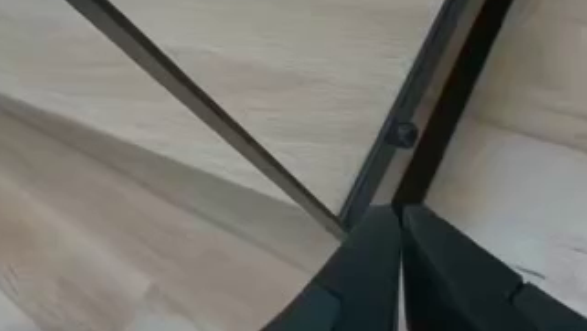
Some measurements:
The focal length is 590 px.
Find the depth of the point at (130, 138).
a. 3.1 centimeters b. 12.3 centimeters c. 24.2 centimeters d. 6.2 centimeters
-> c
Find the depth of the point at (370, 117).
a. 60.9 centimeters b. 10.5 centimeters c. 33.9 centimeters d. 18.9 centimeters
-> d
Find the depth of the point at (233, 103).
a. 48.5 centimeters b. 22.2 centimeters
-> b
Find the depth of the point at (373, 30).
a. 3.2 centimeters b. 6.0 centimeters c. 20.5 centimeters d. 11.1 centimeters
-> c
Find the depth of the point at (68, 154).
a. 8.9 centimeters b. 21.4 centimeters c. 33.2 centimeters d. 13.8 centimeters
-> c
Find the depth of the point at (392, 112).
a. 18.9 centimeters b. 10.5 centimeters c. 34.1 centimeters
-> a
